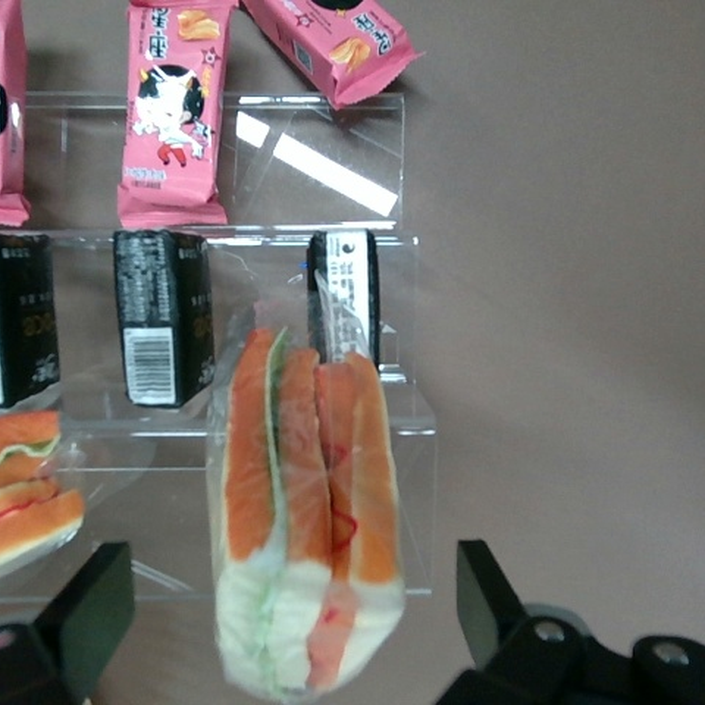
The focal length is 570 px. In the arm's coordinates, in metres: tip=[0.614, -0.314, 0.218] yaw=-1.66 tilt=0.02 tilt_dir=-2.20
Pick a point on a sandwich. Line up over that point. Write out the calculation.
Sandwich: pixel (300, 514)
Where the gripper would land: (299, 547)
Gap right in the picture ≈ 0.001 m
Gap up in the picture ≈ 0.017 m
Picture right, in the arm's axes = (cos(yaw), sin(yaw)) = (cos(-1.66), sin(-1.66)) = (-0.089, -0.996)
Picture up, in the arm's axes = (-sin(yaw), cos(yaw)) = (0.996, -0.089)
Move = gap right × picture right + gap up × picture up = 0.001 × (-0.089, -0.996) + 0.017 × (0.996, -0.089) = (0.017, -0.003) m
Target = tip + move = (0.614, -0.314) + (0.017, -0.003) = (0.631, -0.317) m
Distance to move = √(0.017² + (-0.003)²) = 0.017 m
Lined up before the move (within 0.02 m)? 0.017 < 0.02, so yes
